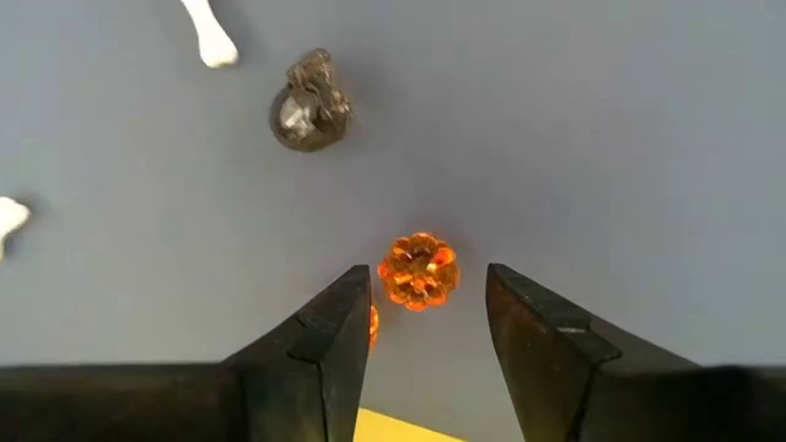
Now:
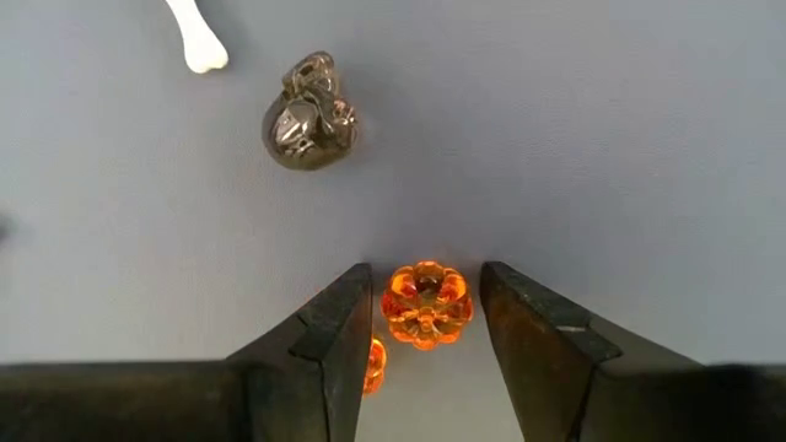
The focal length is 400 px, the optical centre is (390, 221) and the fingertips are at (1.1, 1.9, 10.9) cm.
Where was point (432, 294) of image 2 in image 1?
[424, 261]
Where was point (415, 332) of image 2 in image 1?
[408, 295]
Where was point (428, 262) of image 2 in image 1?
[422, 233]
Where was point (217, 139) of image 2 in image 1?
[230, 122]
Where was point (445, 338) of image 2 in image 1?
[434, 301]
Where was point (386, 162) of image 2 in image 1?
[374, 143]
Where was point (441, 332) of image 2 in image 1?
[431, 296]
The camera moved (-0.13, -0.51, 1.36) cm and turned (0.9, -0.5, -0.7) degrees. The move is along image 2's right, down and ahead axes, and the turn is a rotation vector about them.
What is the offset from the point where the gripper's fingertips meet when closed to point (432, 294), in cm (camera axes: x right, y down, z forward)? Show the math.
In image 1: (424, 261)
Lens distortion: small
Corrected for the turn = (424, 261) rotated by (-0.9, 0.5, 0.7) degrees = (427, 268)
Parallax in y = 268 − 294 = -26 px
Pixels from centre = 268 − 221 = 47 px
Depth = (focal length × move down − pixels from centre × move ahead) / parallax = (400 × (-0.51) − 47 × 1.36) / (-26) = (-204 − 63.92) / (-26) = -267.92 / (-26) = 10.3 cm
Right of the camera = (x − centre x) × depth / focal length = (432 − 390) × 10.3 / 400 = 1.1 cm
Down from the camera = (y − centre y) × depth / focal length = (294 − 221) × 10.3 / 400 = 1.9 cm
From the fingertips = (right, down, depth) − fingertips = (1.1, 1.9, 10.3) − (1.1, 1.9, 10.9) = (0.0, 0.0, -0.6) cm
Would closing now pinch that exact spot? yes
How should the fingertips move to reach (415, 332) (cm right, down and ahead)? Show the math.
In image 1: (408, 295)
Lens distortion: small
Corrected for the turn = (408, 295) rotated by (-0.9, 0.5, 0.7) degrees = (411, 302)
Parallax in y = 302 − 332 = -30 px
Pixels from centre = 302 − 221 = 81 px
Depth = (focal length × move down − pixels from centre × move ahead) / parallax = (400 × (-0.51) − 81 × 1.36) / (-30) = (-204 − 110.16) / (-30) = -314.16 / (-30) = 10.5 cm
Right of the camera = (x − centre x) × depth / focal length = (415 − 390) × 10.5 / 400 = 0.7 cm
Down from the camera = (y − centre y) × depth / focal length = (332 − 221) × 10.5 / 400 = 2.9 cm
From the fingertips = (right, down, depth) − fingertips = (0.7, 2.9, 10.5) − (1.1, 1.9, 10.9) = (-0.4, 1.0, -0.4) cm
Would closing now pinch that exact spot? yes
